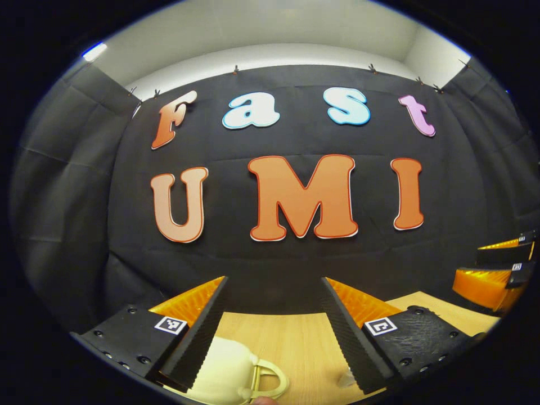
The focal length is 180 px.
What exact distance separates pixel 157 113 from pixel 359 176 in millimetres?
1161

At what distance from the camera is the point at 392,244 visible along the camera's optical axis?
0.571 m

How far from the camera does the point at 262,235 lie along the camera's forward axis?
66.0cm

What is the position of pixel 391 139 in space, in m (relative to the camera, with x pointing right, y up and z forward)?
(0.499, 0.299, 0.581)

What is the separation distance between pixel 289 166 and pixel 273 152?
3.49 inches

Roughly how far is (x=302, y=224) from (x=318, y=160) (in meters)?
0.276

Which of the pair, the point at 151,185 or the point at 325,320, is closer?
the point at 325,320

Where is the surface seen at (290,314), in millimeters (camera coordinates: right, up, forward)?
(88, -573, 660)

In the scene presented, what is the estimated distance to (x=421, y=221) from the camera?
54.8 centimetres

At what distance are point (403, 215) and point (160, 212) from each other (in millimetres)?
1064

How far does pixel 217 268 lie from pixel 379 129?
0.954m

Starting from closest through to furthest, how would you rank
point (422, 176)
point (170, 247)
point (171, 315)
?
1. point (171, 315)
2. point (422, 176)
3. point (170, 247)

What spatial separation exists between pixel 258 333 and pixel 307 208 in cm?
60.2

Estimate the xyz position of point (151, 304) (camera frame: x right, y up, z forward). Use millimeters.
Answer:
(-672, -642, 686)

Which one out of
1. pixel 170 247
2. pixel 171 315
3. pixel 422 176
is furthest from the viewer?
pixel 170 247

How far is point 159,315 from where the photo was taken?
0.062 meters

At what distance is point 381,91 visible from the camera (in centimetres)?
58.8

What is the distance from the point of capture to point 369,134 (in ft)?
1.967

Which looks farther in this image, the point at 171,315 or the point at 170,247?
the point at 170,247

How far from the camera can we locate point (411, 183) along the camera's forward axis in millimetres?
563

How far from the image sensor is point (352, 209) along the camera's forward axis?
60.7 centimetres

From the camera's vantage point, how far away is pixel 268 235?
2.154 ft

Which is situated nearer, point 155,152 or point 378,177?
point 378,177
